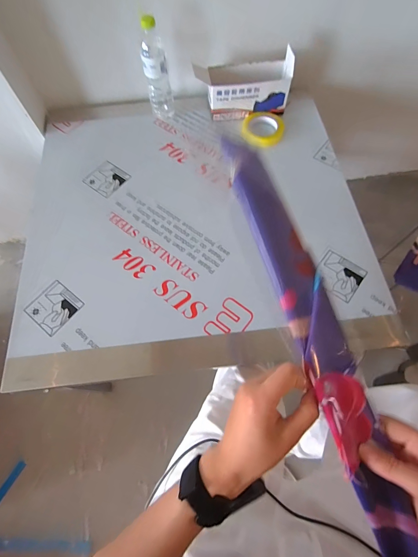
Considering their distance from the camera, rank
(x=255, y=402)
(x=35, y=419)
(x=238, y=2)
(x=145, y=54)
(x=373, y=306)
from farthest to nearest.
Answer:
(x=238, y=2) > (x=35, y=419) > (x=145, y=54) > (x=373, y=306) > (x=255, y=402)

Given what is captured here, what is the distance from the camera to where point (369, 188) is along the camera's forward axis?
54.03 inches

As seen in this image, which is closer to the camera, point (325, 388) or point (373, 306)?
point (325, 388)

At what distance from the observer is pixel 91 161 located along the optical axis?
0.76 meters

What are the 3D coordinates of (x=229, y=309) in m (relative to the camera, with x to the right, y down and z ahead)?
(0.042, 0.063, 0.591)

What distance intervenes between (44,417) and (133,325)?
1.984 feet

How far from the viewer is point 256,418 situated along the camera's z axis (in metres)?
0.26

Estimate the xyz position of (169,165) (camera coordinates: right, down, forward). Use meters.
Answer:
(-0.105, -0.300, 0.759)

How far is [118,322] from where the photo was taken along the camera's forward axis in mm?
585

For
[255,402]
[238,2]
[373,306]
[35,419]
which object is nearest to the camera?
[255,402]

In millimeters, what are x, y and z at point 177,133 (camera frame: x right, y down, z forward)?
(-90, -407, 805)

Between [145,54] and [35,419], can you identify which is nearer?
[145,54]

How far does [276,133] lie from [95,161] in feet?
1.62

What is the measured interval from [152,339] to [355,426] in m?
0.39

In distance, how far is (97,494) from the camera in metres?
0.84

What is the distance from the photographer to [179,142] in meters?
0.79

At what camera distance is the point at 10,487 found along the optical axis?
0.84 m

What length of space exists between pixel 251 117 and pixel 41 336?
2.508 ft

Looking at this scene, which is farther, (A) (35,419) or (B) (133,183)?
(A) (35,419)

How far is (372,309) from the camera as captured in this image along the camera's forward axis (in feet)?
1.90

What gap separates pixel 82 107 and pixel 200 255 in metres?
0.67

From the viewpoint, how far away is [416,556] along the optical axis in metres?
0.26

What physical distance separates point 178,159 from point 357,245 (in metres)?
0.50
